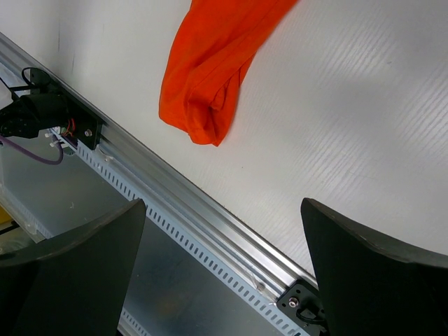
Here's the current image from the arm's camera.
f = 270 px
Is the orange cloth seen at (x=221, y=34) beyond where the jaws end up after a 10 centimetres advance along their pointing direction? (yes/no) Yes.
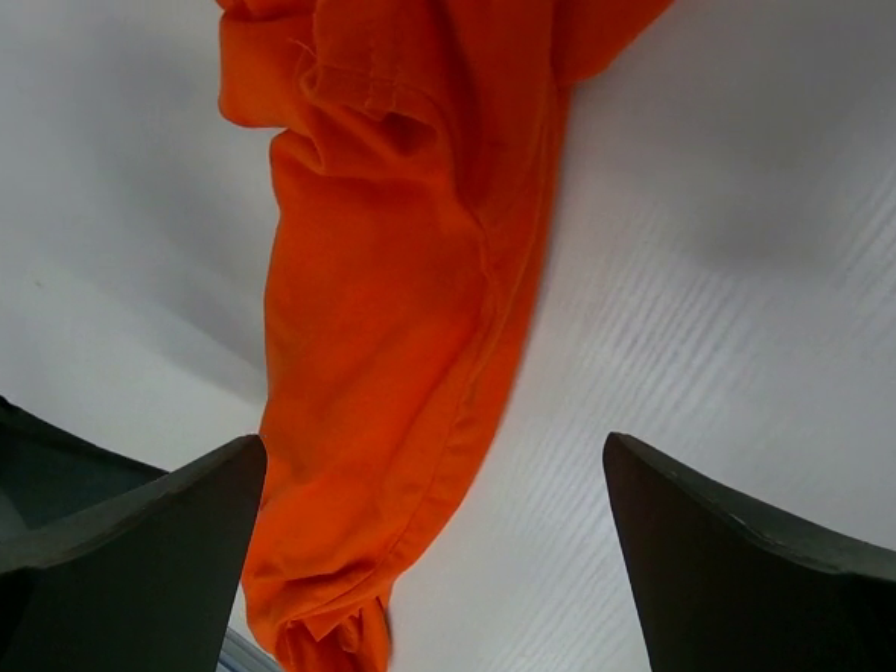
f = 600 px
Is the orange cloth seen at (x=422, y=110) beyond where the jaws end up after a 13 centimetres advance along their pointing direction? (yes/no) No.
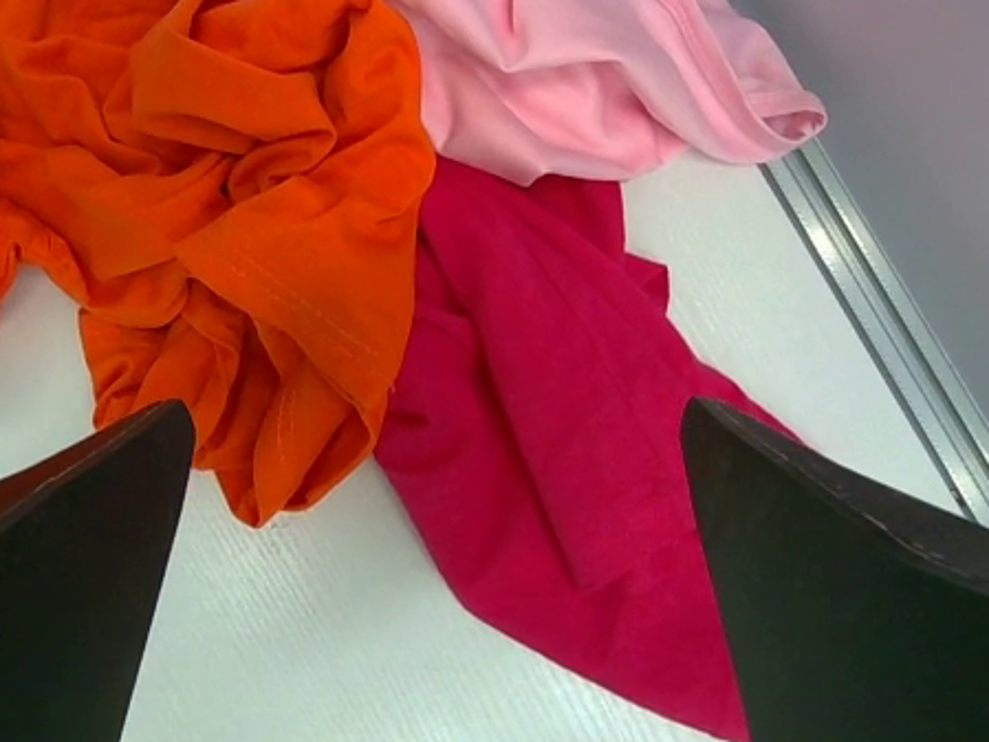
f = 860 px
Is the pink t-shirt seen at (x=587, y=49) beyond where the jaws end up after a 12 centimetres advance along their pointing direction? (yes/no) Yes.
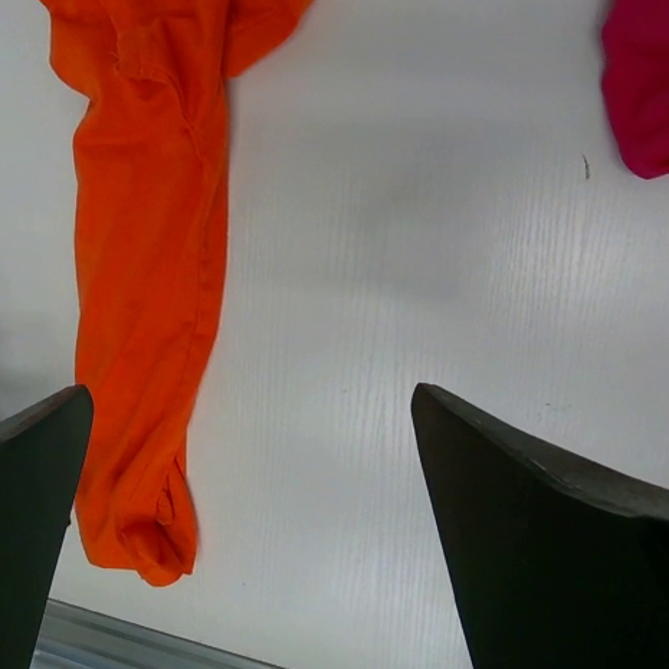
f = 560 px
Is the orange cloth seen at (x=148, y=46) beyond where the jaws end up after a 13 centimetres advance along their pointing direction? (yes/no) Yes.
